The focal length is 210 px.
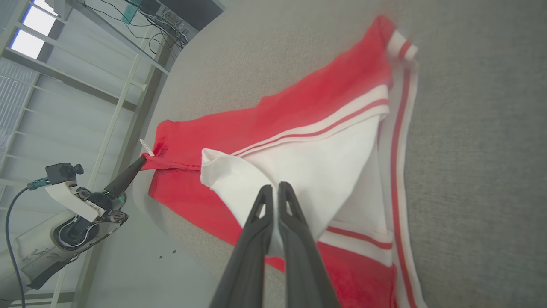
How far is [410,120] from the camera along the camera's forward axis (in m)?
0.12

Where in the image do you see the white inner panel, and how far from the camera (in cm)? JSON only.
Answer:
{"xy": [316, 171], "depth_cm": 13.5}

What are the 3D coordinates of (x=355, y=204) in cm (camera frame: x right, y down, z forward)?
(4.9, 3.0, 12.3)

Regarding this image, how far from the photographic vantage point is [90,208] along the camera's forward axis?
1.045 ft

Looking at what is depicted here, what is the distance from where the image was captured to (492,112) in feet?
0.33

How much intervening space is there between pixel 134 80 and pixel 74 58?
0.35m

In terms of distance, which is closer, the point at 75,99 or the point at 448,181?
the point at 448,181

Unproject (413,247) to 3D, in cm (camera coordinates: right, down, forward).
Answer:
(7.6, 5.1, 11.1)

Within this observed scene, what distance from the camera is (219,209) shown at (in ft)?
0.73

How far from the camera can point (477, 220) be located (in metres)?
0.10

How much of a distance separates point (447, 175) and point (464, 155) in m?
0.01

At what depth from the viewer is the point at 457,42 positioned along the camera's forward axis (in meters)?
0.12

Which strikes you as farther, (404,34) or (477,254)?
(404,34)

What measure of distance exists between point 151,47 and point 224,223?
1.71 metres

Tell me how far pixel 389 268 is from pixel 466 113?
0.09 m

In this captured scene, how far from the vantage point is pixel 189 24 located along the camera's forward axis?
111.7 centimetres

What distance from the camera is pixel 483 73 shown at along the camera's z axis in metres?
0.11

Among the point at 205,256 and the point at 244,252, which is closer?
the point at 244,252
